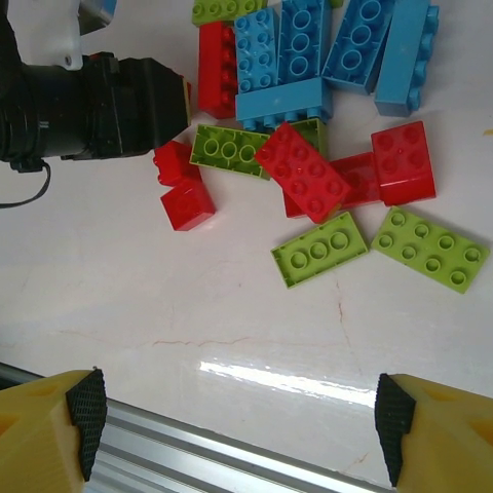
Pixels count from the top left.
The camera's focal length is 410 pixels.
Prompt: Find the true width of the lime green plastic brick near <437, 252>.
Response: around 3.1 centimetres

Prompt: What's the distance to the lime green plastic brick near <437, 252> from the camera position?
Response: around 25.4 centimetres

